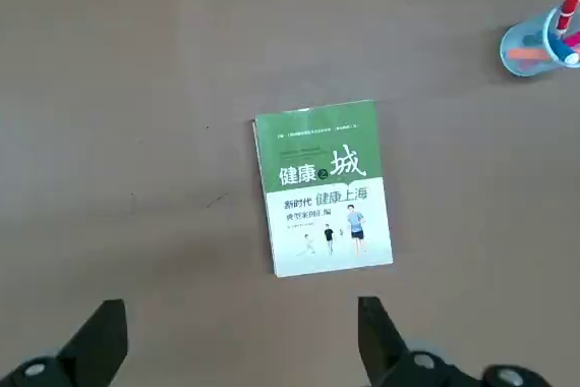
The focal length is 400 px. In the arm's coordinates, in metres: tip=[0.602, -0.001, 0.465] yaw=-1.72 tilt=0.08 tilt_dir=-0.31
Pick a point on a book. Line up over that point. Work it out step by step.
Book: pixel (319, 155)
Where the gripper would land: (258, 186)
Offset right in the picture ≈ 0.088 m
Offset up in the picture ≈ 0.048 m
Picture right, in the arm's axes = (cos(yaw), sin(yaw)) = (cos(-1.72), sin(-1.72)) = (-0.149, -0.989)
Picture up, in the arm's axes = (-sin(yaw), cos(yaw)) = (0.989, -0.149)
Move = offset right · picture right + offset up · picture up = 0.088 · (-0.149, -0.989) + 0.048 · (0.989, -0.149) = (0.034, -0.094) m
Target = tip + move = (0.602, -0.001) + (0.034, -0.094) = (0.636, -0.095) m
Distance to move = √(0.034² + (-0.094)²) = 0.100 m
Lined up before the move (within 0.02 m)? 0.100 ≥ 0.02, so no
